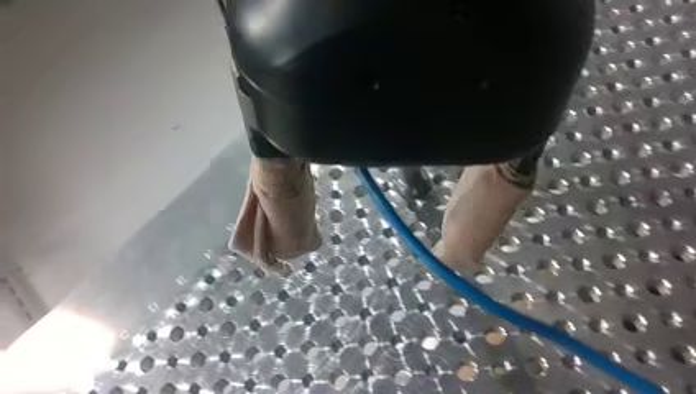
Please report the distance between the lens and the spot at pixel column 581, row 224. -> 0.24 m
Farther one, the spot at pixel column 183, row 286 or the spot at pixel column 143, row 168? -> The spot at pixel column 143, row 168
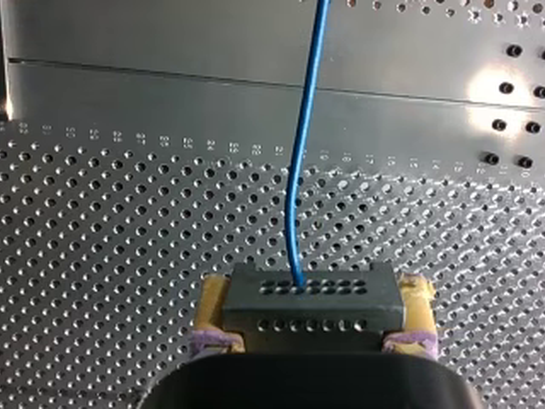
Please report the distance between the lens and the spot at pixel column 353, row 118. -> 0.44 m
